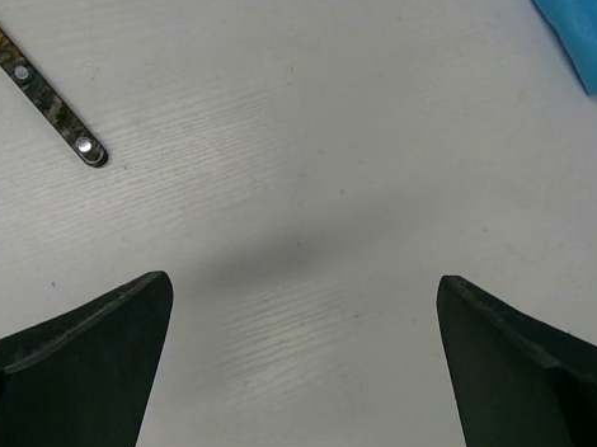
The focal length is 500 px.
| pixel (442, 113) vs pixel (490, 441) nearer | pixel (490, 441) |
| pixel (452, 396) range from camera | 29.6 centimetres |
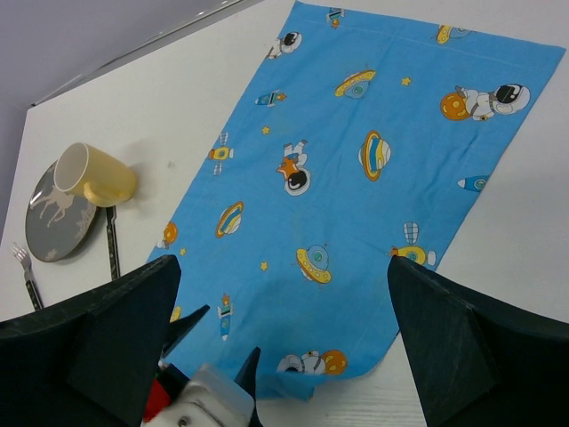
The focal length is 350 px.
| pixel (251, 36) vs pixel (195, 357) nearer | pixel (195, 357) |
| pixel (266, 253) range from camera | 44.8 centimetres |
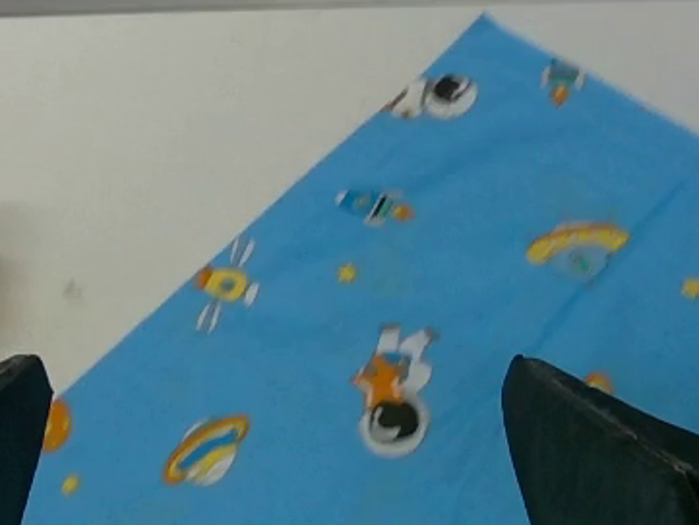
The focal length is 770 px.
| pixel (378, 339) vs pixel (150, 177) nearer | pixel (378, 339) |
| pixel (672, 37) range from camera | 51.4 centimetres |
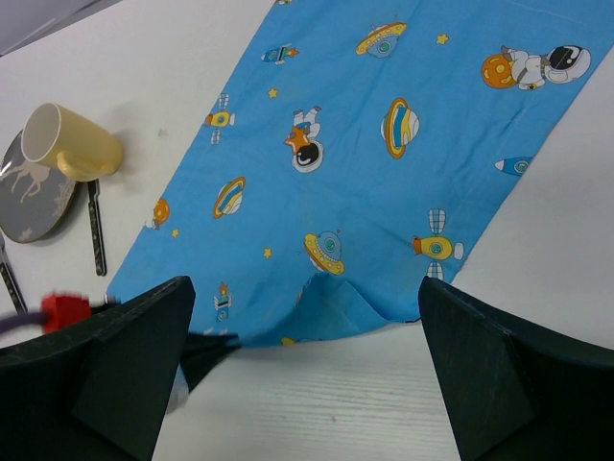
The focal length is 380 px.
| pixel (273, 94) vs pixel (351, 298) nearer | pixel (351, 298) |
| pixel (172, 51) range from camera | 54.3 centimetres |
